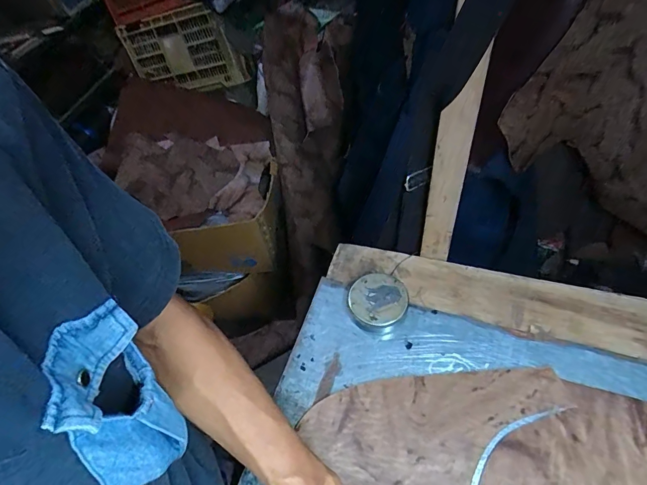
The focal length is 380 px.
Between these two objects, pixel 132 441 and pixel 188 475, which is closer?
pixel 132 441

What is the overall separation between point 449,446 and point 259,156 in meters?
1.19

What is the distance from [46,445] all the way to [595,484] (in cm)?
45.2

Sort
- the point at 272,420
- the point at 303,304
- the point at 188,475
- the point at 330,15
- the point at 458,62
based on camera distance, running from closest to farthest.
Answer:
the point at 188,475 → the point at 272,420 → the point at 458,62 → the point at 330,15 → the point at 303,304

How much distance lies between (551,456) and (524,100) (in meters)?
0.81

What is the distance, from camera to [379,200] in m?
1.38

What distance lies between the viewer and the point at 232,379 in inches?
13.95

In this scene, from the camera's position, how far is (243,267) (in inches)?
52.79

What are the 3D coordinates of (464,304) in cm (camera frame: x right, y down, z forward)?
(18.5, 8.2, 50.6)

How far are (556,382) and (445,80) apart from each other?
0.85 m

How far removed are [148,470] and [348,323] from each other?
0.30 m

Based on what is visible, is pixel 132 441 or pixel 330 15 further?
pixel 330 15

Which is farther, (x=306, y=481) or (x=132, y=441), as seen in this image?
(x=306, y=481)

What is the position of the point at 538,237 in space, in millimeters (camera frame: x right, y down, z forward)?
(723, -16, 1297)

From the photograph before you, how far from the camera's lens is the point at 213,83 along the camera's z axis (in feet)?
5.10

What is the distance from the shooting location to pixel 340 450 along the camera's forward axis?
40.1cm

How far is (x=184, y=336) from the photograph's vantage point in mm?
341

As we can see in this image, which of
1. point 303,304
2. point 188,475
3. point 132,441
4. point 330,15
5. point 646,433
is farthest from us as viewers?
point 303,304

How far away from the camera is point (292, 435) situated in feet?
1.17

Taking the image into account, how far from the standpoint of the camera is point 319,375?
1.507 feet

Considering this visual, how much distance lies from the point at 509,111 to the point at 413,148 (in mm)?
334

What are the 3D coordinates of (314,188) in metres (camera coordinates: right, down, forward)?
(-0.032, -0.188, 1.341)

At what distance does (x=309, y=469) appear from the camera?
34.4cm
